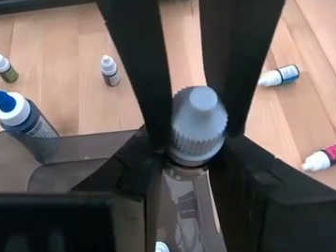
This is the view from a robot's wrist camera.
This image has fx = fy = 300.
Compare the tray near (x=41, y=155) with the grey cap near (x=197, y=113): which one is closer to the camera?
Options: the tray | the grey cap
=> the grey cap
How wide is the grey cap near (x=197, y=113) from the gripper's point of view (inches)?
=> 0.5 in.
